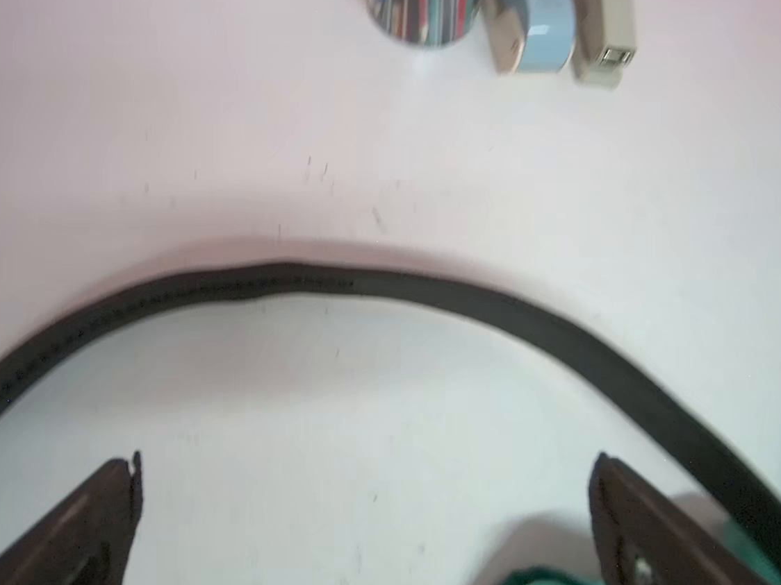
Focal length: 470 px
**Question:** Which direction and how far sideways to align the fingertips with the belt at pixel (267, 278)? [cm] A rough figure will do. Tell me briefly.
**Answer:** Should be 5 centimeters to the left.

**Question:** If we only count the gripper's forward direction, how far is the belt at pixel (267, 278) from the fingertips? [cm] A rough figure will do. Tell me briefly.
**Answer:** 15 centimeters in the pointing direction.

